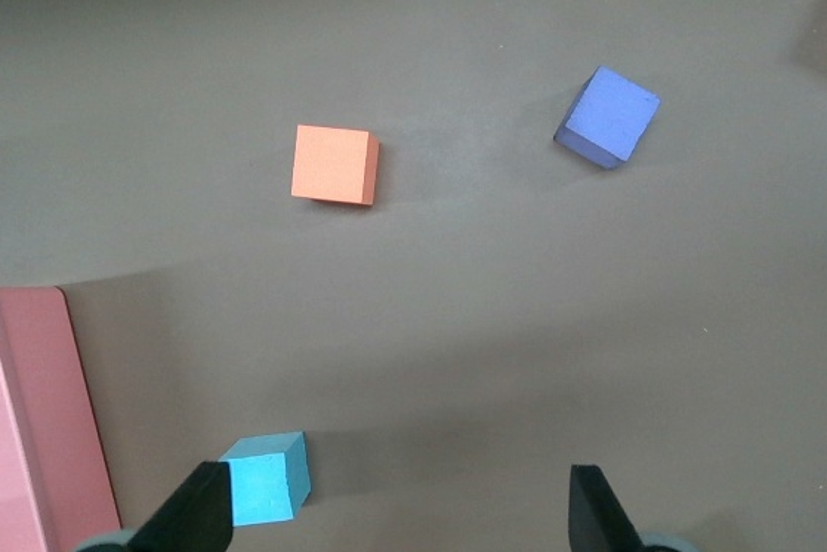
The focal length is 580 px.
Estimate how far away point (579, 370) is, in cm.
54.1
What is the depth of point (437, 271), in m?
0.542
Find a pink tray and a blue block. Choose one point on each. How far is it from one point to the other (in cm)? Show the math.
Pink tray: pixel (36, 480), depth: about 46.1 cm
Blue block: pixel (607, 120), depth: about 47.0 cm
Gap in the image plane: about 55.0 cm
Depth gap = 47.0 - 46.1 = 0.9 cm
Distance = sqrt(gap in the image plane^2 + depth gap^2) = sqrt(55.0^2 + 0.9^2) = 55.0 cm
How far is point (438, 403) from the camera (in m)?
0.547
